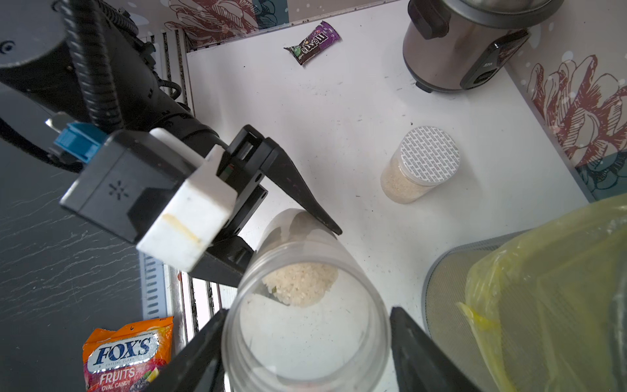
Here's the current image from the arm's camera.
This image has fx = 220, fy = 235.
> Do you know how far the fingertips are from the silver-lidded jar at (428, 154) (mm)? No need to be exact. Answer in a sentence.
The distance separating the silver-lidded jar at (428, 154) from the fingertips is 296mm.
